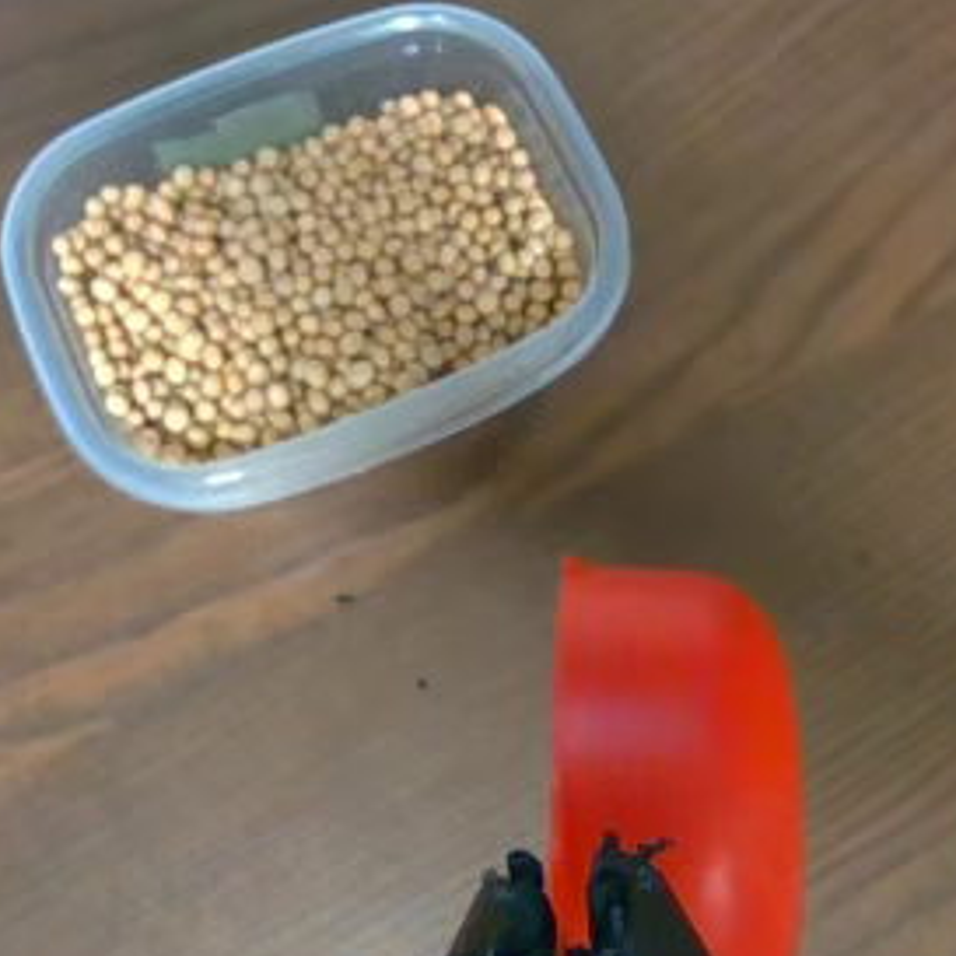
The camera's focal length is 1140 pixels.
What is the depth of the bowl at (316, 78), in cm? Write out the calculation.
Physical size ≈ 15.9 cm
Opposite edges: (33, 370), (592, 146)
Apparent size = √((592 - 33)² + (370 - 146)²) = 602 px
Depth = focal length · physical size / apparent size = 1140 · 15.9 / 602 = 30.1 cm
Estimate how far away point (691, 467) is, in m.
0.371
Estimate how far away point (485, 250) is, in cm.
32.8
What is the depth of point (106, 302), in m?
0.310
